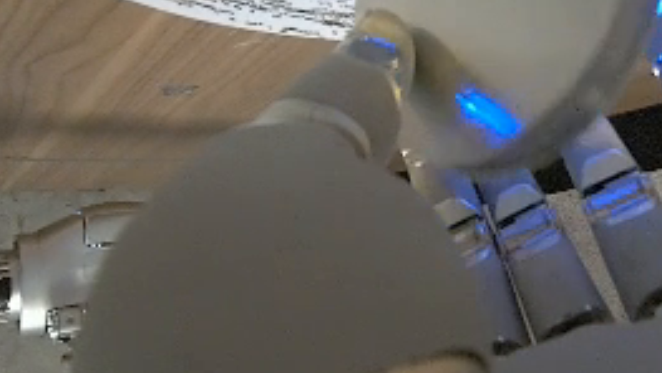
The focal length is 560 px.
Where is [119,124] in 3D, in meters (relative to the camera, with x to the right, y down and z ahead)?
(-0.161, -0.045, 0.482)

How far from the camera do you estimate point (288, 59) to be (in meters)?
0.34

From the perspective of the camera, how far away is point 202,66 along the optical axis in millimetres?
351

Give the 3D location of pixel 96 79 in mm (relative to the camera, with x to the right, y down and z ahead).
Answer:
(-134, -58, 365)

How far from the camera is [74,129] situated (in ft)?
1.57

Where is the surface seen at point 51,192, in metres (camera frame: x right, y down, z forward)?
(-0.348, 0.007, 0.804)

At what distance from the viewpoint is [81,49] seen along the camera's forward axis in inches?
12.41

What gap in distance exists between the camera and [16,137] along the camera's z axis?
19.50 inches

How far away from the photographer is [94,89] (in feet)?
1.26

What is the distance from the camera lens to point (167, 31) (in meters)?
0.29

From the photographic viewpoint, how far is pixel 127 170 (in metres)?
0.69

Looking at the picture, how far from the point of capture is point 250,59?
34.0 cm
